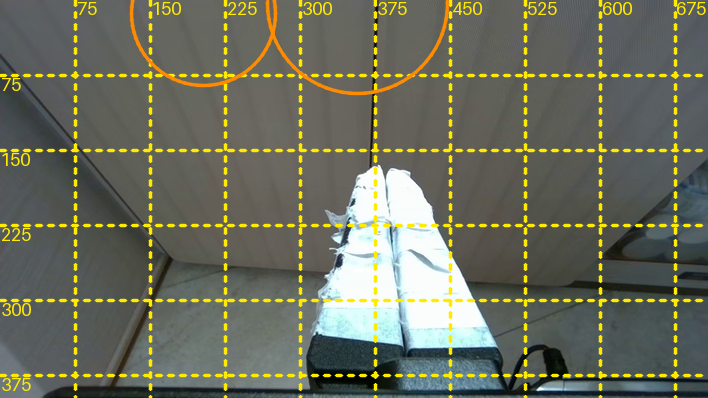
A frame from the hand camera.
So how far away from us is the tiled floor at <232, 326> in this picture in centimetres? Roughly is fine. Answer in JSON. {"result_cm": 75}
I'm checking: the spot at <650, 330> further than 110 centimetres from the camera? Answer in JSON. {"result": false}
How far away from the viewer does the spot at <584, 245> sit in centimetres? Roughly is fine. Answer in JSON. {"result_cm": 61}
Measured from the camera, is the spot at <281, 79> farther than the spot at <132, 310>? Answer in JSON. {"result": false}
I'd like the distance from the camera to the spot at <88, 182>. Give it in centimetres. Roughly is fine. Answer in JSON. {"result_cm": 60}
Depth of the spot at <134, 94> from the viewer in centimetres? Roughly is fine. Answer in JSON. {"result_cm": 43}
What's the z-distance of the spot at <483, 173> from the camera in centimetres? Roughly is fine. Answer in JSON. {"result_cm": 49}
